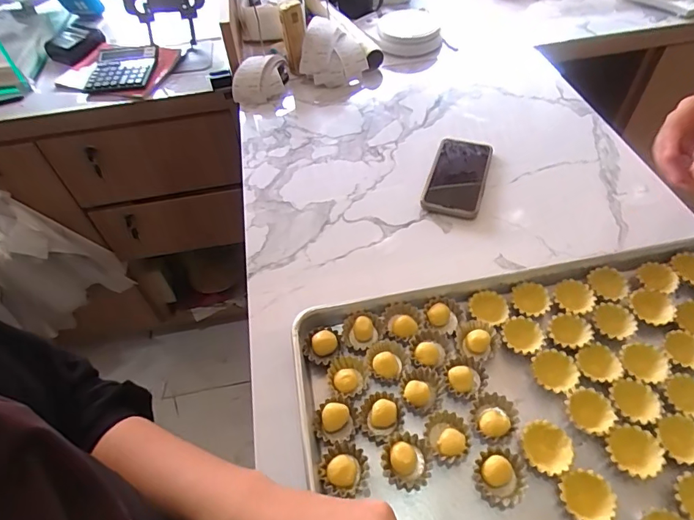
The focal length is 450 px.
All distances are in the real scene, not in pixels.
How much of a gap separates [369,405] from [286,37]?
714mm

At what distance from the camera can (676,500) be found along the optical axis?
385 mm

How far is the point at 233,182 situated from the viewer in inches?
41.47

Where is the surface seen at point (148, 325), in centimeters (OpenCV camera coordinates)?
(-62.2, 20.5, 141.7)

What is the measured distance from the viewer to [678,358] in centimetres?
45.9

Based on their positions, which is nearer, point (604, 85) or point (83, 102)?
point (83, 102)

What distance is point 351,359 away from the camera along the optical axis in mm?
485

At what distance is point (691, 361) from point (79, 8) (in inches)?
53.67

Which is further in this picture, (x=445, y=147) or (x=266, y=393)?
(x=445, y=147)

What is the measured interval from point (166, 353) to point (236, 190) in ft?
2.02

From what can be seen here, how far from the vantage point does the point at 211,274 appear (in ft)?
4.43

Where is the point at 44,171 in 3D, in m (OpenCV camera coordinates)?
(-0.622, -0.182, 0.921)

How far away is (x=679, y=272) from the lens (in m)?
0.52

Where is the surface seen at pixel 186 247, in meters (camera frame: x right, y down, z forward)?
(-0.416, -0.032, 1.163)

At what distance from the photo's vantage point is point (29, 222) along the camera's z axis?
94.5 cm

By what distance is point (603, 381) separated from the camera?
44.9cm

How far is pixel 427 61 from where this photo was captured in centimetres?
91.1

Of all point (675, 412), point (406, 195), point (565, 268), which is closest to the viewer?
point (675, 412)

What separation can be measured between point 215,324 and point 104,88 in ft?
2.65

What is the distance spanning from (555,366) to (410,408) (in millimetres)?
156

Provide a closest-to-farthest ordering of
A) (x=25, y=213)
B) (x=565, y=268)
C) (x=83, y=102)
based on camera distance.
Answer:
(x=565, y=268), (x=83, y=102), (x=25, y=213)

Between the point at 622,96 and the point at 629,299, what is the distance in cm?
73.4

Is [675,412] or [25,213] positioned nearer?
[675,412]
